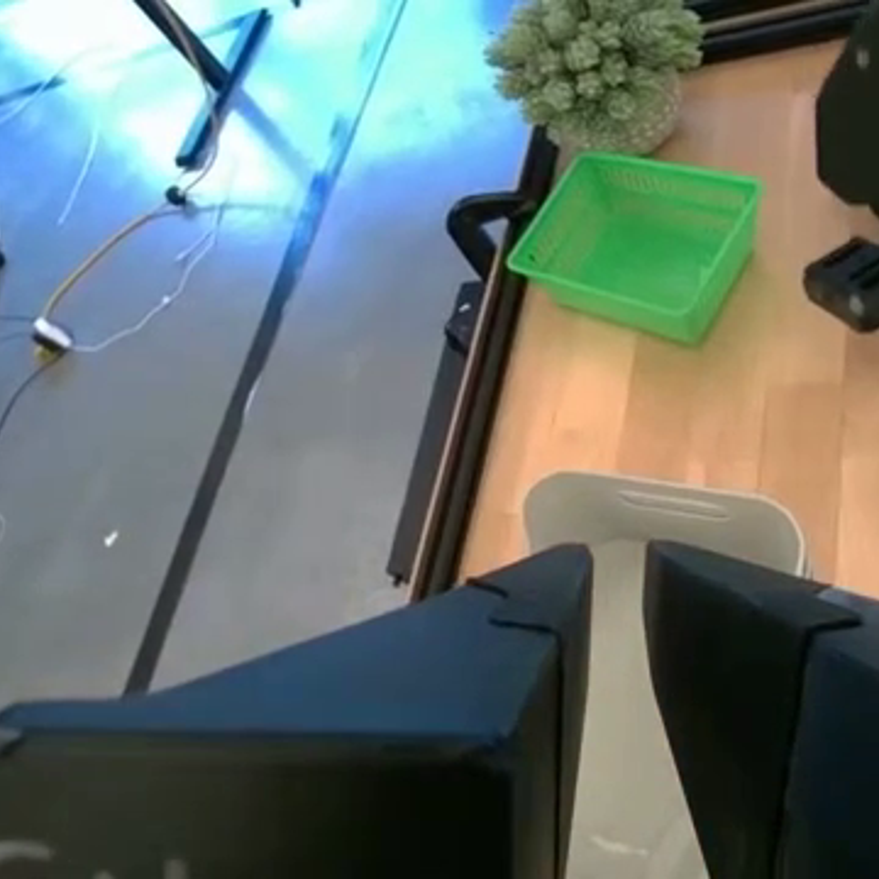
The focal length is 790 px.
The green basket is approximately 15.7cm in width.
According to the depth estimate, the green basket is 62.1cm from the camera.
